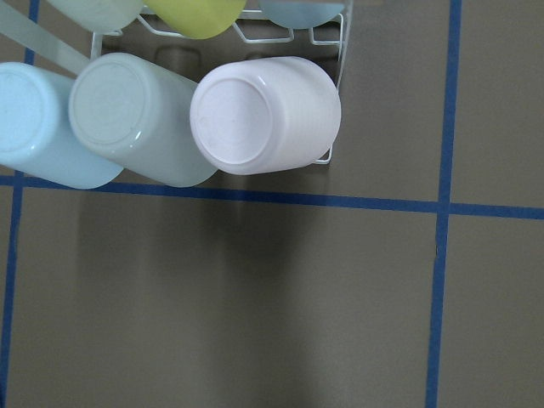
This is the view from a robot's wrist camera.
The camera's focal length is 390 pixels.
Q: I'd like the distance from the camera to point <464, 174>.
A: ~13.5 in.
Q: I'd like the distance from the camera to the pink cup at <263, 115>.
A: ~7.7 in.
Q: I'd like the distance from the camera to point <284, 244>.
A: ~14.0 in.
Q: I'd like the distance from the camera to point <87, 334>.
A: ~14.6 in.
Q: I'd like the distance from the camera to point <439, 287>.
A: ~13.5 in.
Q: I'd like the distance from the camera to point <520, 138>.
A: ~13.3 in.
